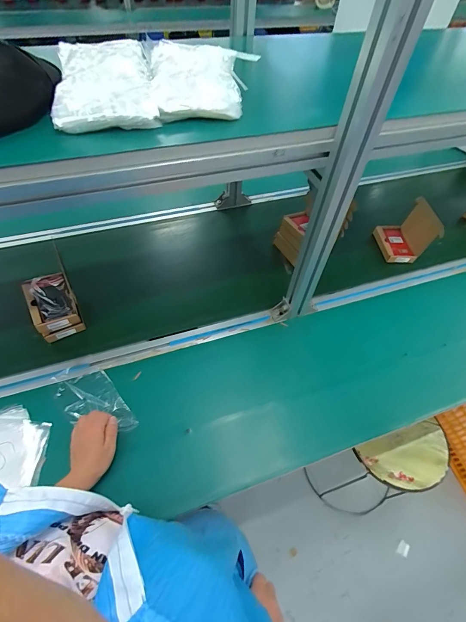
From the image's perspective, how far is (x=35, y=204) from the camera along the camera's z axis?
14.54 inches

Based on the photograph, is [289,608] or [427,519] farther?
[427,519]

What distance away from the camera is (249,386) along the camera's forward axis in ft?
2.17

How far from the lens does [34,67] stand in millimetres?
358

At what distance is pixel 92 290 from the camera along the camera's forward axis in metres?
0.77

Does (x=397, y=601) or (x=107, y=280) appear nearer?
(x=107, y=280)

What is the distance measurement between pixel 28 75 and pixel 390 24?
40.6 centimetres

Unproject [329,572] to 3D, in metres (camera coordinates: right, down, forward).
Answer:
(0.350, 0.944, 1.122)

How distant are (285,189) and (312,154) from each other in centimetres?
63.8

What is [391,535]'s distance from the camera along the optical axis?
1.20 m

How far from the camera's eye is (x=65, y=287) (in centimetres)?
69.4

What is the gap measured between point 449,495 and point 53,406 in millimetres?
1448

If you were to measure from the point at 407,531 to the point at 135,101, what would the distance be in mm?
1588

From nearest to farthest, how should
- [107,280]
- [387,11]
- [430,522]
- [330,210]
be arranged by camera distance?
[387,11] < [330,210] < [107,280] < [430,522]

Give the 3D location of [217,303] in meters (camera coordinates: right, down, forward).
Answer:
(-0.039, -0.018, 0.787)

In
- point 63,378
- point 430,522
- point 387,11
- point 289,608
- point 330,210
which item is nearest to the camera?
point 387,11

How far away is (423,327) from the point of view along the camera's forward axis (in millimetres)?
766

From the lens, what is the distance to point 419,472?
884 millimetres

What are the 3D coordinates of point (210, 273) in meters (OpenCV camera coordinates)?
(-0.062, -0.102, 0.856)

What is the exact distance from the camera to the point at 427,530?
3.913 ft

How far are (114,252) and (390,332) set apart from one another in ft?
2.40

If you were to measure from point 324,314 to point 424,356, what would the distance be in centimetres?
24.1
